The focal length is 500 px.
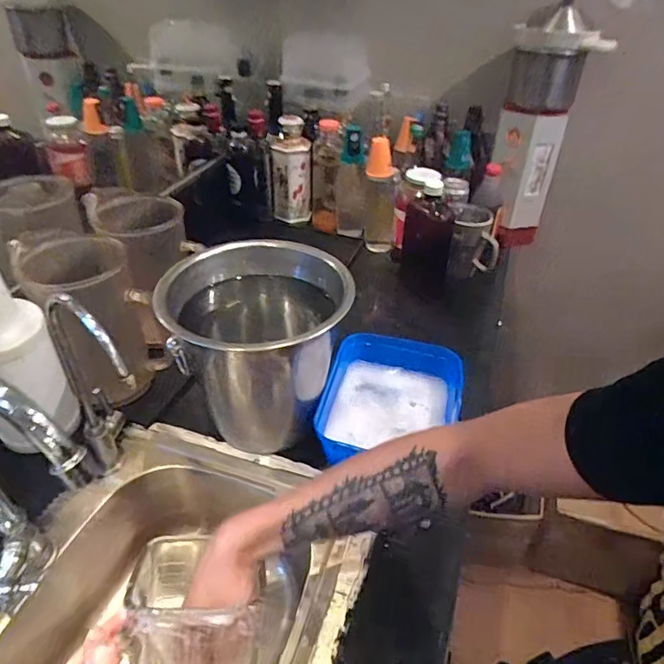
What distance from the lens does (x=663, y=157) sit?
3.514 ft

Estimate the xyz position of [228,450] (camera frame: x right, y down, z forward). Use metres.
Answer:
(-0.133, 0.152, 0.640)

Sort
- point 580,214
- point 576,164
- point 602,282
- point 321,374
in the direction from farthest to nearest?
point 602,282, point 580,214, point 576,164, point 321,374

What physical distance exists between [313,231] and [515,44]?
0.556 metres

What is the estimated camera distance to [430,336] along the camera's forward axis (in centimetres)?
117.1

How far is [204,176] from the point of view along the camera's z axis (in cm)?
111.9

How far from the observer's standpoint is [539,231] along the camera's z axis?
112.9 cm

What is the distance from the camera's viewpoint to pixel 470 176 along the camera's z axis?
1.059m

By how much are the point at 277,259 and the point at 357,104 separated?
0.627m

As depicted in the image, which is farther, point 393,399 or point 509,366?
point 509,366

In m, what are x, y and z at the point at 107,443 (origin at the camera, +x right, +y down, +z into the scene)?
(-0.272, 0.135, 0.602)

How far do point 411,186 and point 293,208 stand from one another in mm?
320

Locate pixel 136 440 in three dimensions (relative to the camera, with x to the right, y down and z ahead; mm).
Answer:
(-257, 143, 657)

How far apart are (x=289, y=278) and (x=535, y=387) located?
0.946 meters

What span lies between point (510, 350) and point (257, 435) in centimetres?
84.2

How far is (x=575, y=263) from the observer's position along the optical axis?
1229mm

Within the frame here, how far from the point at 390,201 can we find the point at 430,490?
754 millimetres

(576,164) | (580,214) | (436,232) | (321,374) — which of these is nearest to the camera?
(321,374)

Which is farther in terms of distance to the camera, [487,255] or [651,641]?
[487,255]

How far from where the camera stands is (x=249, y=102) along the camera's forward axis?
1.196 metres

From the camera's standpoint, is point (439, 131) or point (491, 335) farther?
point (491, 335)

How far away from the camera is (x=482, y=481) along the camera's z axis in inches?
16.52

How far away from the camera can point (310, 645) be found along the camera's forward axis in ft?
1.538
